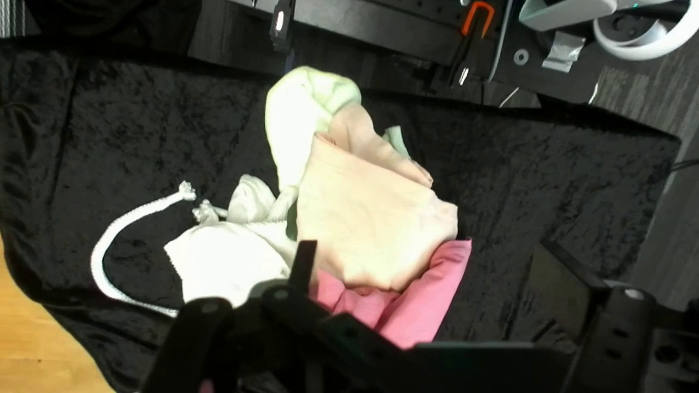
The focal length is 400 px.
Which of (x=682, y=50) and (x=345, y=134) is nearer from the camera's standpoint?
(x=345, y=134)

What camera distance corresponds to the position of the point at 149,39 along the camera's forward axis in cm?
124.8

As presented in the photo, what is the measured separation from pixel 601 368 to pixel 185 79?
51.8 cm

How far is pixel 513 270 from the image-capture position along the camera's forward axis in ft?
1.997

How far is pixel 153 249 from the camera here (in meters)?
0.555

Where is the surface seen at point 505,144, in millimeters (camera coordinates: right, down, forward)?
(209, -75, 546)

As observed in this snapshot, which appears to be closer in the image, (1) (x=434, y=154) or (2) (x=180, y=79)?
(2) (x=180, y=79)

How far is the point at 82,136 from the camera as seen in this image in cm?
50.4

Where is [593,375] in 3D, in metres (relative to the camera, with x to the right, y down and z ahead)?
(0.046, 0.034, 0.076)

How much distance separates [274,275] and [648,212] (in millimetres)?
550

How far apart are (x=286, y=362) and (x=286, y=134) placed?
0.403m

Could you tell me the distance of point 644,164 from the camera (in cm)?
57.1

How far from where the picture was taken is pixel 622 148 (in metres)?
0.561

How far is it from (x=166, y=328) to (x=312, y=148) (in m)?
0.349

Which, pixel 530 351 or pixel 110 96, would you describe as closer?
pixel 530 351

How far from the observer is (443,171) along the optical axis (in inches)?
21.68

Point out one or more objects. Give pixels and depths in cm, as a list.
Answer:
- pale green cloth [292,125]: 48.9 cm

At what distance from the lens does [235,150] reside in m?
0.524
